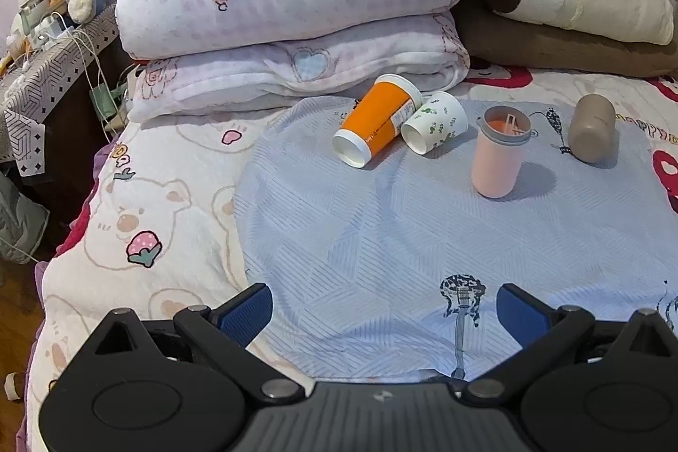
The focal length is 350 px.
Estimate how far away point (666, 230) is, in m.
0.402
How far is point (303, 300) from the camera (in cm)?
37.0
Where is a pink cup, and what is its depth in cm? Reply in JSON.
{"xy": [503, 138], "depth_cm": 36.5}
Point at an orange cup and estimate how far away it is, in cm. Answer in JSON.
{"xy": [393, 99], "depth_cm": 48.6}
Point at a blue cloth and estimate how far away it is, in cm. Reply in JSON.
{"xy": [385, 263], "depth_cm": 39.7}
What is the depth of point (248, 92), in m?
0.564
